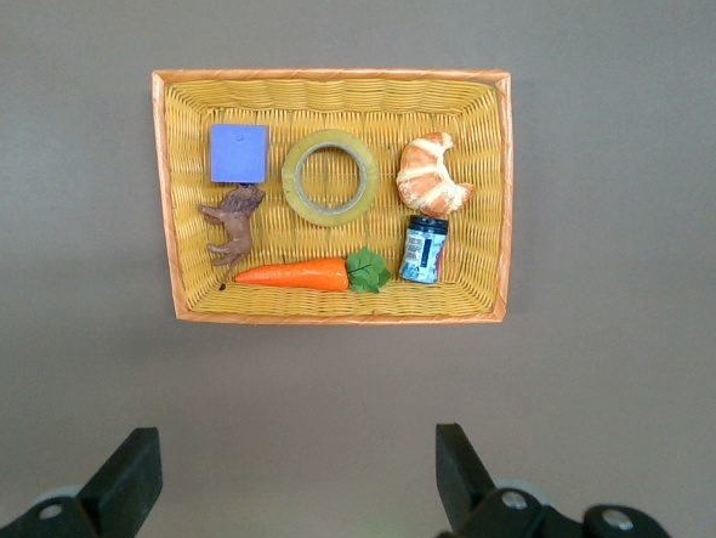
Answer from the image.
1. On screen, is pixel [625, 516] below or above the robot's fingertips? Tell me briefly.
In the photo, pixel [625, 516] is below the robot's fingertips.
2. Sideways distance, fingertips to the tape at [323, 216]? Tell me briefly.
Should be 0.006 meters to the right.
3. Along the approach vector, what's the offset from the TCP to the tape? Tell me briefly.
Estimated 0.422 meters.
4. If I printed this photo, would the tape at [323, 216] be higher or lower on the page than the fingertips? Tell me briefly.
The tape at [323, 216] is higher in the photo.
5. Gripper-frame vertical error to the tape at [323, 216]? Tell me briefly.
Move the gripper 0.066 meters up.
